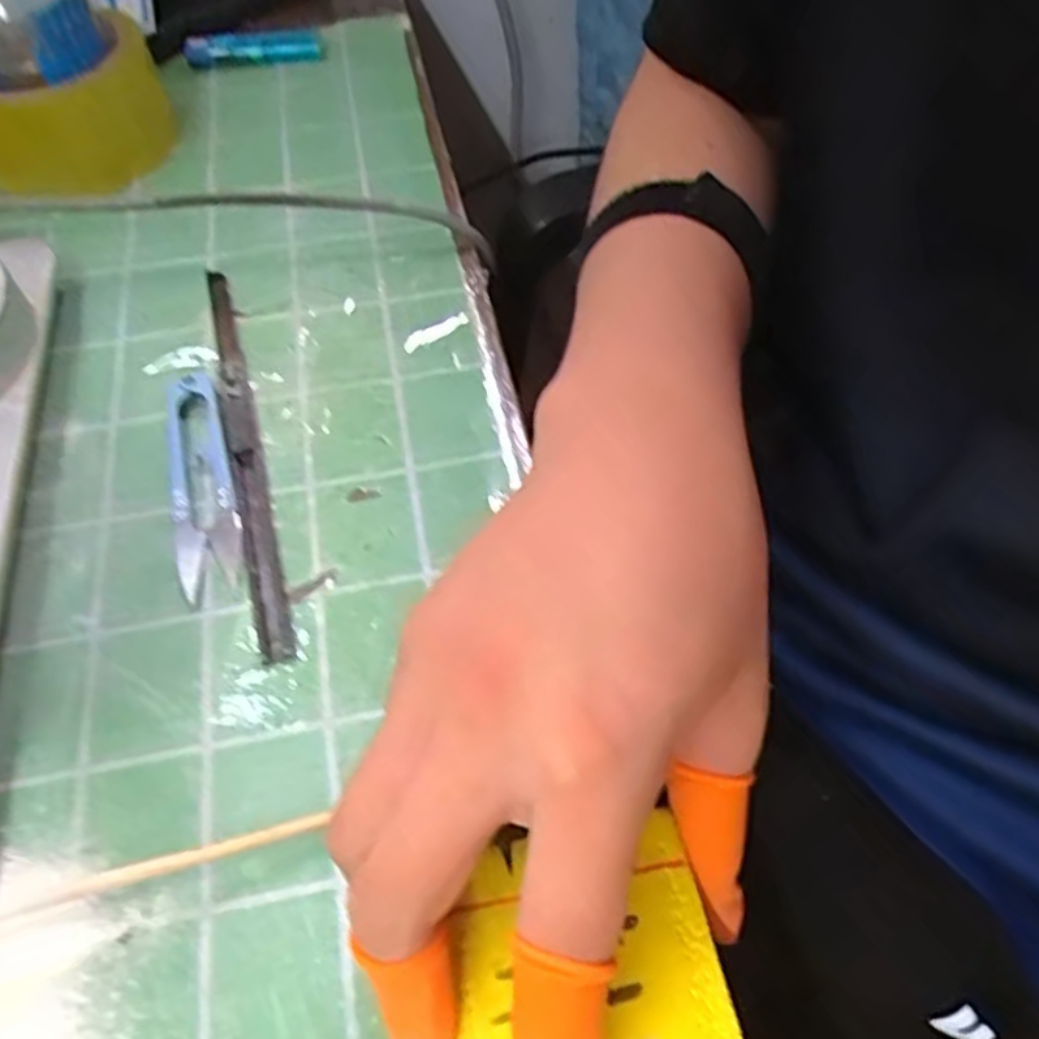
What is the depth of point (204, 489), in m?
0.305
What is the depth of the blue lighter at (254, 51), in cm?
47.9
